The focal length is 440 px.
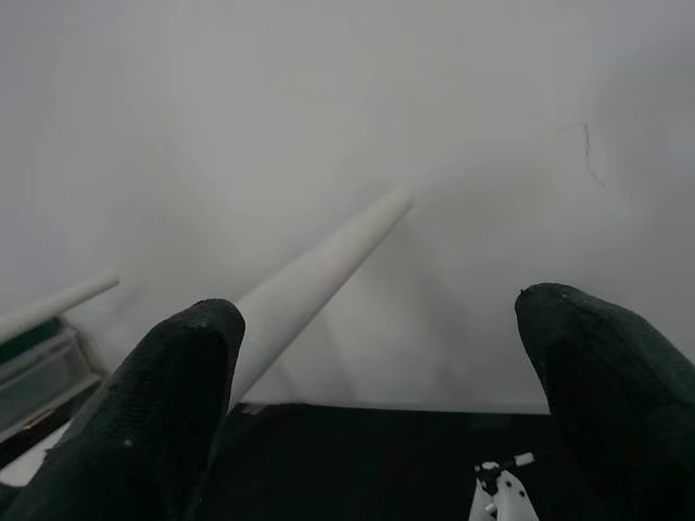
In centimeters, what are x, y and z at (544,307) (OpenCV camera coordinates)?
(3.9, 1.1, 8.8)

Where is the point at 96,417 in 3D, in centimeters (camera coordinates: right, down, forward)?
(-3.5, 2.2, 6.0)

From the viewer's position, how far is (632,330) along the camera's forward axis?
71mm

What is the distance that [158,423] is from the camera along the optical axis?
6.1 centimetres

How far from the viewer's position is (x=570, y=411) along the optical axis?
73 millimetres

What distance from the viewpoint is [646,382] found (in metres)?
0.062

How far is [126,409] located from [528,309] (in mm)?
77

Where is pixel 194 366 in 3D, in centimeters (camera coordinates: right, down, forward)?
(-2.6, 1.9, 7.3)

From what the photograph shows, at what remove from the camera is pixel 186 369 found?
0.235 feet

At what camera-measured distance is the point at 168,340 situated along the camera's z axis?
74mm

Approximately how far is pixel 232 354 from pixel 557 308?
0.211 feet

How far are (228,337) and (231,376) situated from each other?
0.49 inches

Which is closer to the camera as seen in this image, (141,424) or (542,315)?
(141,424)

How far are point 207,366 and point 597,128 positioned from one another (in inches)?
21.96

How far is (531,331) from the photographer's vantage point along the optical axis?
0.091m

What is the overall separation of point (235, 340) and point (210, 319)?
10mm

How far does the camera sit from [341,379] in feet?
2.663

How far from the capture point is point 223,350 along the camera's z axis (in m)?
0.081
